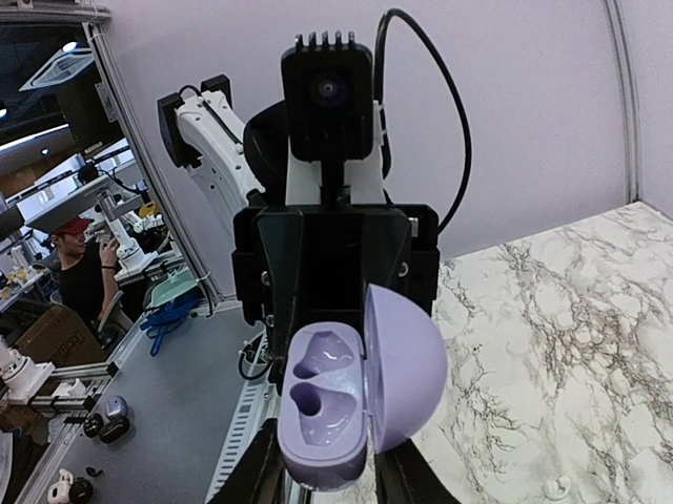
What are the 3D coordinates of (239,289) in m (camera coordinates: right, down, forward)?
(-0.046, 0.021, 0.186)

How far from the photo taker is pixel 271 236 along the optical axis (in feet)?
0.48

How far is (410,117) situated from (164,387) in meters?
0.68

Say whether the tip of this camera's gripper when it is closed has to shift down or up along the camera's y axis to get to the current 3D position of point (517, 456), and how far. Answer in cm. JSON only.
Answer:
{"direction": "down", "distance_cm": 16.0}

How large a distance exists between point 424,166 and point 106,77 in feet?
2.25

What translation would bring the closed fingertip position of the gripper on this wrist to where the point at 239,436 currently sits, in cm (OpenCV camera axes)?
(-12.5, 20.9, 35.9)

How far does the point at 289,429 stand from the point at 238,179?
29.1 cm

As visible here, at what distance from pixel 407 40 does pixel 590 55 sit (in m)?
0.39

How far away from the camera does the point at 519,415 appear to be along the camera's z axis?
338 mm

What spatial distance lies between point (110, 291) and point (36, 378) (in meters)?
0.79

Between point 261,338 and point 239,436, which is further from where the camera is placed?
point 261,338

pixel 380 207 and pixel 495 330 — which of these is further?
pixel 495 330

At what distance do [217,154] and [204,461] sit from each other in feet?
1.31

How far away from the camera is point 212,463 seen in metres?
0.42

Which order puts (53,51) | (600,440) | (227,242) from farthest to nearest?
(53,51) > (227,242) > (600,440)

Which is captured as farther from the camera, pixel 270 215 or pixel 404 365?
pixel 270 215

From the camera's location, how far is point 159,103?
1.252 feet

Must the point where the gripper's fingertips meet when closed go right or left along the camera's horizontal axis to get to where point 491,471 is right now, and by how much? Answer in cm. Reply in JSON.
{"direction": "right", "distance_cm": 16.5}

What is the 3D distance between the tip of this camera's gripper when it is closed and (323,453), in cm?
2.7

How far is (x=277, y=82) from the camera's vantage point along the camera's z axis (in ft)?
2.03

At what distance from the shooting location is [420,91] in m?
0.61

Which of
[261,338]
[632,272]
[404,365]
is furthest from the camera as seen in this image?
[261,338]

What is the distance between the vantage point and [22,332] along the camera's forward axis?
246.2cm

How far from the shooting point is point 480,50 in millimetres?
559

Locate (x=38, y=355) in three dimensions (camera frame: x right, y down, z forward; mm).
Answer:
(-1987, 726, 1870)

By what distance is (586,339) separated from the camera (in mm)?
381

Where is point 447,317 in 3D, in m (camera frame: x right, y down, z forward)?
(0.184, 0.104, 0.530)
